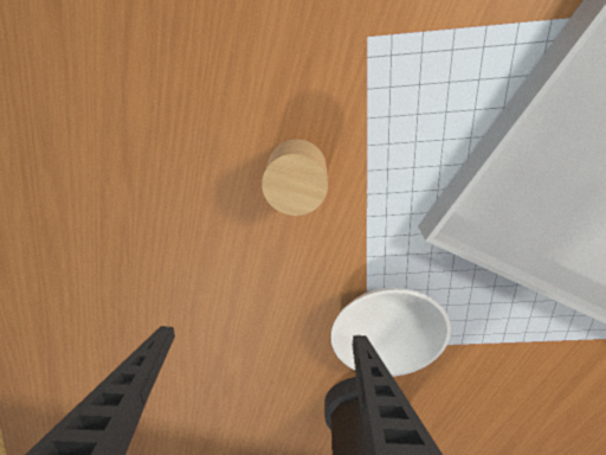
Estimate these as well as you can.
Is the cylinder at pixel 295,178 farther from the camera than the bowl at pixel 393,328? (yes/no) No.
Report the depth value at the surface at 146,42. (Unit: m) That's 0.234 metres.
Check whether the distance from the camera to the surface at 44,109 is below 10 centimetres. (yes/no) No.
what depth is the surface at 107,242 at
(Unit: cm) 30.9 centimetres or so.
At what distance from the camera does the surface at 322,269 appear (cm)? The camera is 31.7 centimetres from the surface at 322,269.
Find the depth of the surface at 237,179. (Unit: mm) The camera is 278 millimetres from the surface at 237,179.
